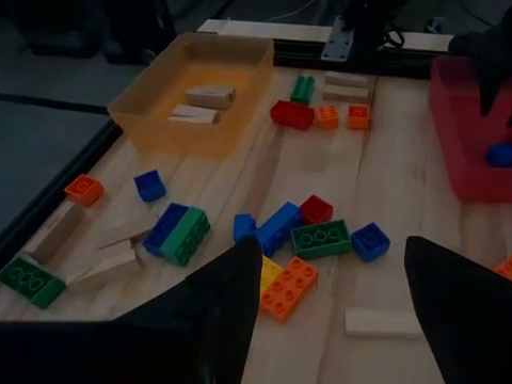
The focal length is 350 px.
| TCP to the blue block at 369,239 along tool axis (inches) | 9.9 |
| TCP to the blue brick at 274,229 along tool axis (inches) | 10.0 |
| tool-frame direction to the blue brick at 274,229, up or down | down |
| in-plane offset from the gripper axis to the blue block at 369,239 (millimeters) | right by 60; down by 124 |
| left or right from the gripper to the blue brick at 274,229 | left |
